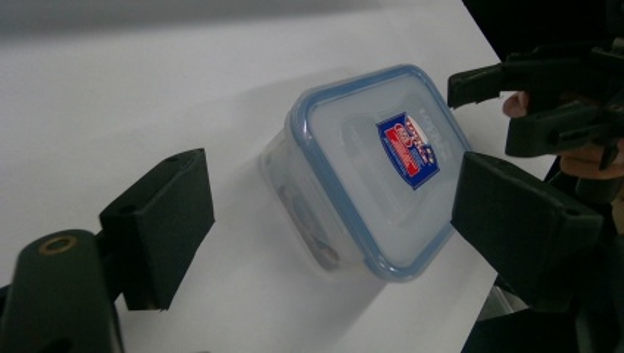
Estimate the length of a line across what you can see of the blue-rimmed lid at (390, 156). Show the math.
True span ≈ 8.8 cm
Edge pixels: (346, 81), (440, 242)
Span in the image = √((440 − 346)² + (242 − 81)²) = 186 px
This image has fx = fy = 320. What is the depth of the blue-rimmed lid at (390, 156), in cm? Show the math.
Depth = focal length × true span ÷ span in the image = 320 × 8.8 ÷ 186 = 15.1 cm
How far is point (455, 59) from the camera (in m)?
0.377
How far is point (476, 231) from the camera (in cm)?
9.2
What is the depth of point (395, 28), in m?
0.317
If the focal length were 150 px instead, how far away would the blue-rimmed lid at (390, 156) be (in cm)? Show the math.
Depth = focal length × true span ÷ span in the image = 150 × 8.8 ÷ 186 = 7.1 cm
